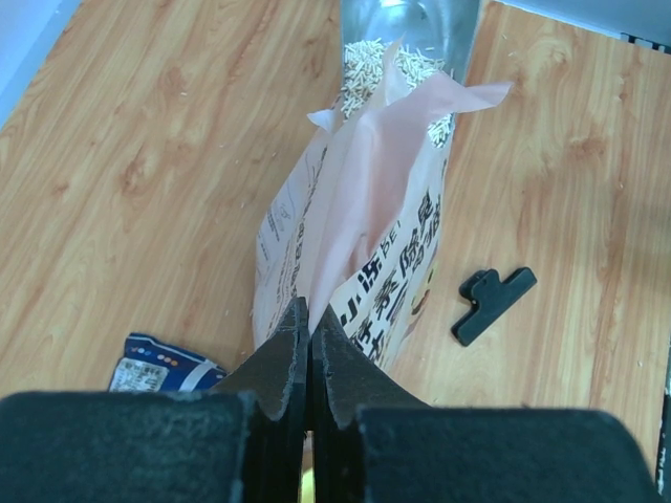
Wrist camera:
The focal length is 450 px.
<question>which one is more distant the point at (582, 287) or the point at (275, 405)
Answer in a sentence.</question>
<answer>The point at (582, 287) is deeper.</answer>
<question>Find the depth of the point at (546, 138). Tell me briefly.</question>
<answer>Depth: 50.5 centimetres.</answer>
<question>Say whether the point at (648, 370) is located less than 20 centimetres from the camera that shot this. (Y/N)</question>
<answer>N.</answer>
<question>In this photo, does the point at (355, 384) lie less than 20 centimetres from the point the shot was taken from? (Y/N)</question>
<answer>Y.</answer>
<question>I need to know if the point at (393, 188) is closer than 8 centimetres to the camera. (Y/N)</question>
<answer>N.</answer>
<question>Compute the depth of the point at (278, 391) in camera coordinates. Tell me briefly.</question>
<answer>Depth: 7.6 centimetres.</answer>
